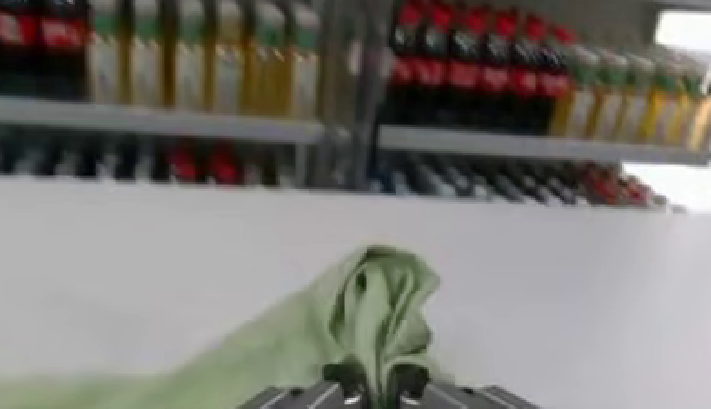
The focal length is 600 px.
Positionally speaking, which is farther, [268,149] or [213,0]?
[268,149]

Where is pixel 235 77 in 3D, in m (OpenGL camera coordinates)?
(-0.222, 0.234, -1.111)

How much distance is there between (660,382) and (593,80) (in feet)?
3.32

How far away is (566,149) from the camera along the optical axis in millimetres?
1338

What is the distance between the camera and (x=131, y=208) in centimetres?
55.7

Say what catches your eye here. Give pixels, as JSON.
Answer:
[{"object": "green shirt", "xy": [384, 293]}]

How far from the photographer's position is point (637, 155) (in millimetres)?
1392

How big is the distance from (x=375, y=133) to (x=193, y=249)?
2.129ft

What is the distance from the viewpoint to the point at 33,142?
122.8 centimetres

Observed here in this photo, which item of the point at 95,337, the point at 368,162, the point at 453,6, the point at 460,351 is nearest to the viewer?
the point at 95,337

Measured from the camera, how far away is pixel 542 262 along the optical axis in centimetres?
59.7

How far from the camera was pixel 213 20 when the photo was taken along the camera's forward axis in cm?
109.6

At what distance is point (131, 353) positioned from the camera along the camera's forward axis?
373mm

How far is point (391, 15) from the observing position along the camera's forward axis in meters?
1.04

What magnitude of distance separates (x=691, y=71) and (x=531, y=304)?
1129 millimetres

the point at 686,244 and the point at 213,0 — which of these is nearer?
the point at 686,244

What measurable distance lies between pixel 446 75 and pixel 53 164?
0.81 m

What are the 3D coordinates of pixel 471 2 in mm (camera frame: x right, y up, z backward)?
(290, 502, -1525)
